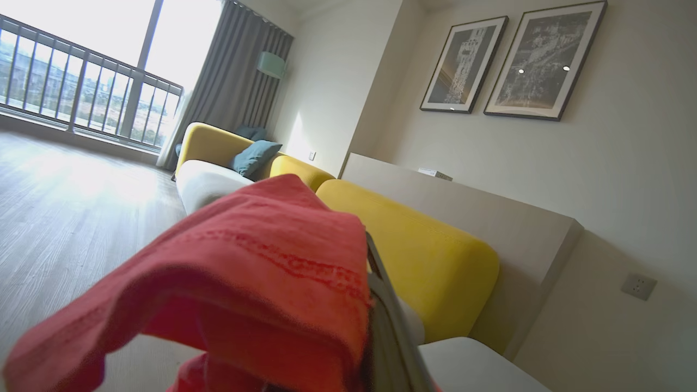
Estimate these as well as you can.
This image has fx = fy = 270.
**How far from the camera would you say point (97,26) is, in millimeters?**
roughly 2614 mm

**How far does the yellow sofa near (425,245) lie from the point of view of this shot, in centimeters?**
roughly 102.4 cm

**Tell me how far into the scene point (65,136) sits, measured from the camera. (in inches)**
roughly 98.2 in

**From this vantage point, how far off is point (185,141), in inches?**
roughly 94.2 in

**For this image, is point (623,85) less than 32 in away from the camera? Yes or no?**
no

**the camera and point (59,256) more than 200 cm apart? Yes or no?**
no

